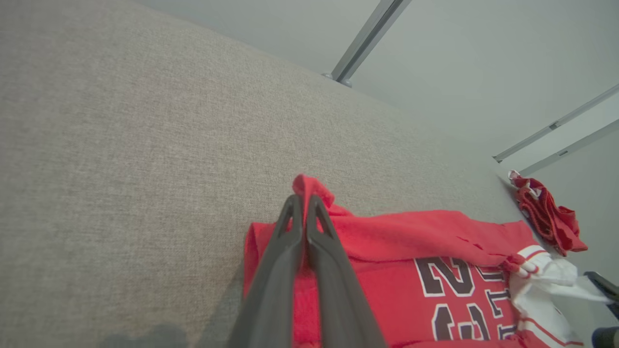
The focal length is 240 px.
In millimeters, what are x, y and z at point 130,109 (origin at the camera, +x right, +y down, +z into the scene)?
(-113, -48, 145)

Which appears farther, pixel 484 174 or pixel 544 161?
pixel 544 161

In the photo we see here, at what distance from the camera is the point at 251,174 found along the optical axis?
164 millimetres

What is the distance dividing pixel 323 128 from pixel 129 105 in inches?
6.33

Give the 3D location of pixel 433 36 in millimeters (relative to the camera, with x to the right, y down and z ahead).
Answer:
(325, -395, 606)

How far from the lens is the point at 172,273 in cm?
11.1

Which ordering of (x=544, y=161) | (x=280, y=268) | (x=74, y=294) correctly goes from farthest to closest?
(x=544, y=161) > (x=74, y=294) > (x=280, y=268)

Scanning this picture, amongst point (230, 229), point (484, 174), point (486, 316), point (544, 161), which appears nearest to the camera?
point (230, 229)

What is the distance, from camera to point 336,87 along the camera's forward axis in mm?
330

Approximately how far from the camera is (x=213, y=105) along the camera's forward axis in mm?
182

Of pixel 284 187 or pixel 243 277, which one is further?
pixel 284 187

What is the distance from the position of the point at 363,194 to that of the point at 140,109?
18.1 centimetres

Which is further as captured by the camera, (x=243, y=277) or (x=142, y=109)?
(x=142, y=109)

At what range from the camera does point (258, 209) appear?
0.153 meters

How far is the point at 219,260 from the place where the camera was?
12.5cm

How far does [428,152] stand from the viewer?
0.355 metres

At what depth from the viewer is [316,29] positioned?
1.744 feet

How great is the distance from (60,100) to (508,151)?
58.76 inches

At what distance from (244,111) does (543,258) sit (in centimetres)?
36.8

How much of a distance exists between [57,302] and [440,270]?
25.3cm

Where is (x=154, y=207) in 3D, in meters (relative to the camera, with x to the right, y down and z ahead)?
(-0.082, 0.012, 0.122)

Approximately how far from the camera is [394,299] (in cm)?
16.8

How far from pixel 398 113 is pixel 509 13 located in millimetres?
532
